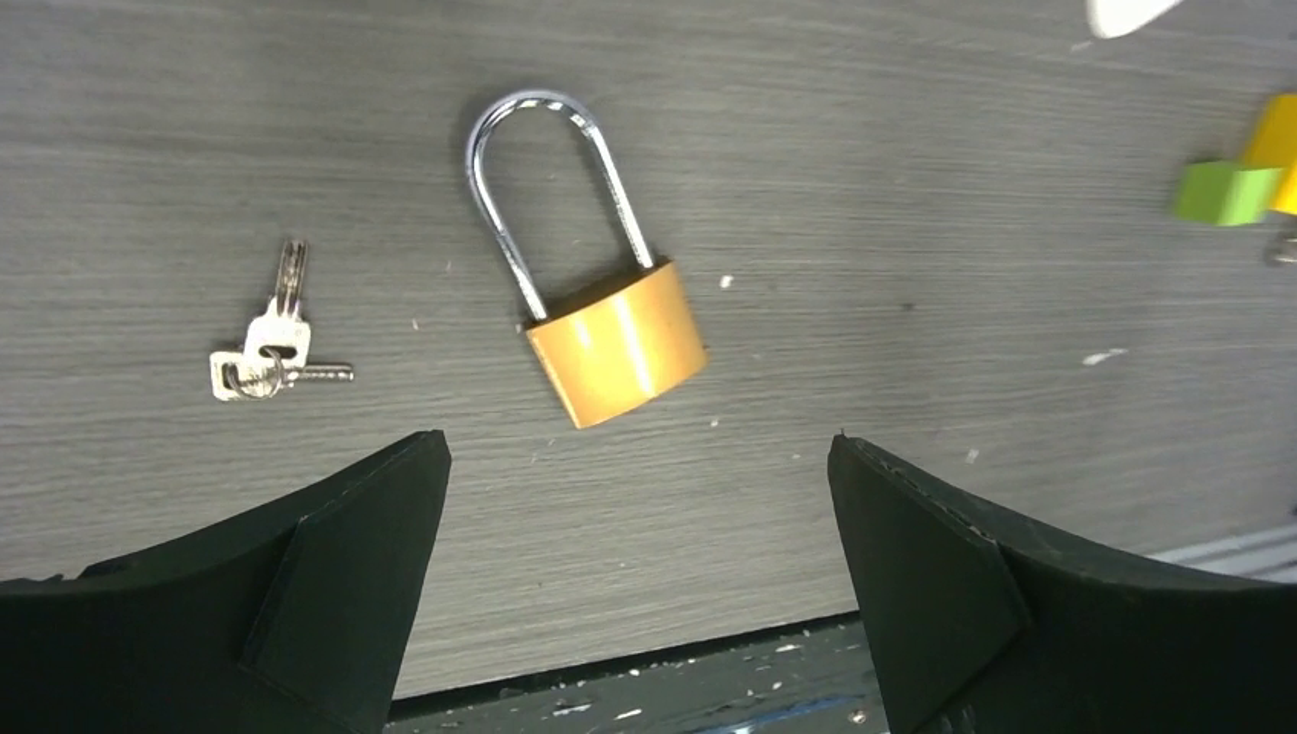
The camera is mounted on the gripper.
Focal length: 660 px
Q1. Would pushing the key @ (277, 329) to the right, as seen from the camera, move it toward the lock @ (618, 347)?
A1. yes

Q2. Suppose an object were set at the exact midpoint of the key @ (277, 329) and the lock. Would it show up right of the key @ (277, 329) in the image?
A2. yes

